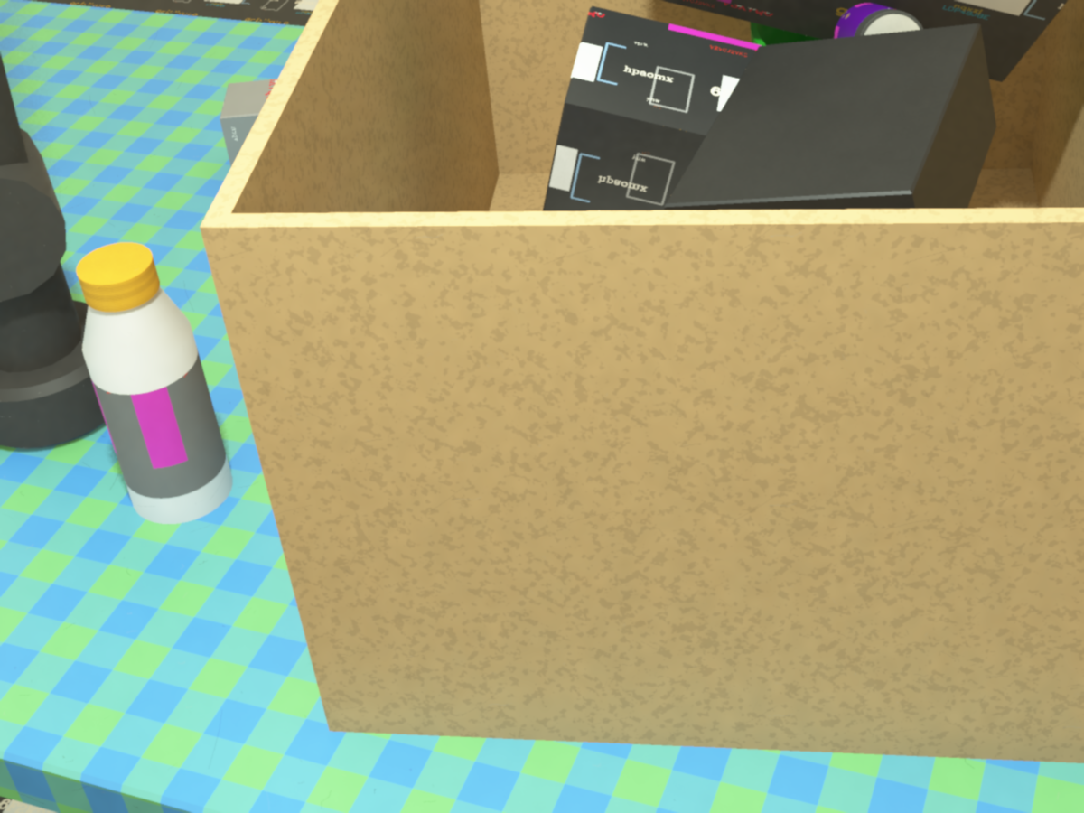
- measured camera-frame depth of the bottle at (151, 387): 0.65m
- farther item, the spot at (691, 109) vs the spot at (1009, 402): the spot at (691, 109)
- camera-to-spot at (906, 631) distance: 0.52m
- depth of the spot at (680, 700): 0.56m
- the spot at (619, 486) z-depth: 0.50m
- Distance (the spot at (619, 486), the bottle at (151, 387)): 0.24m
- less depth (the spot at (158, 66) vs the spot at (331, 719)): the spot at (331, 719)
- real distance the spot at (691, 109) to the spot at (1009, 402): 0.21m
